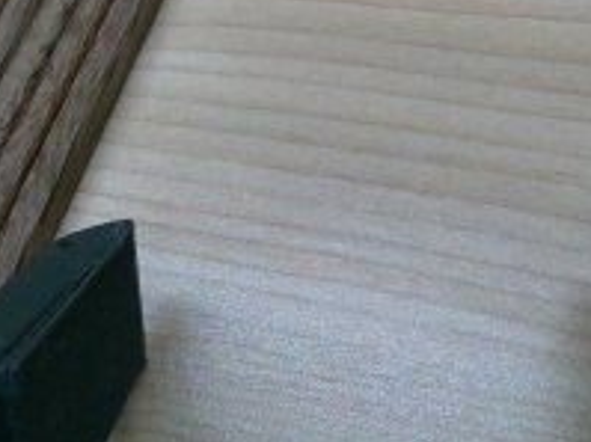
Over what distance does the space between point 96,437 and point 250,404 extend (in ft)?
0.094

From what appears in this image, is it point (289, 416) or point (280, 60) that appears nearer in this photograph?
point (289, 416)

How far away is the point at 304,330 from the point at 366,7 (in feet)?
0.236

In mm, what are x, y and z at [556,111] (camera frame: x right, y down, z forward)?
(51, -21, 122)

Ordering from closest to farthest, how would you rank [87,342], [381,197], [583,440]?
[87,342]
[583,440]
[381,197]

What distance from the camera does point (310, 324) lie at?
0.347ft

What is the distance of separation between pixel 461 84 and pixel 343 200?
0.116ft

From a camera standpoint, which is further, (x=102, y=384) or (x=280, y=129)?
(x=280, y=129)

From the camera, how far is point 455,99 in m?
0.125

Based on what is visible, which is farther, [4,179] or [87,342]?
[4,179]

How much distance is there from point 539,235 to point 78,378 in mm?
78

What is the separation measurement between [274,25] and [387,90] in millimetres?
28

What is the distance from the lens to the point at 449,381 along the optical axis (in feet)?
0.330

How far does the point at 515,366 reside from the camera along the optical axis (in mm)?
101

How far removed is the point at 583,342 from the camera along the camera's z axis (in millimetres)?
102

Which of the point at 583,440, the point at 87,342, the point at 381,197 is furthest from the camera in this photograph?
the point at 381,197

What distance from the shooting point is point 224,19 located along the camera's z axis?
0.136m

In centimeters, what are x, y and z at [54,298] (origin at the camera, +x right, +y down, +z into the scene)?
(-2.6, 0.8, 7.1)

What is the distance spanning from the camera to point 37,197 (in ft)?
0.366

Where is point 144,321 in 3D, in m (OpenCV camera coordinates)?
(-0.025, 0.017, 0.107)

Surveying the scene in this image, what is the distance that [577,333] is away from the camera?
103 mm

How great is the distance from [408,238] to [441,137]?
0.022 meters

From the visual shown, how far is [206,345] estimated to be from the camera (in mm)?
105
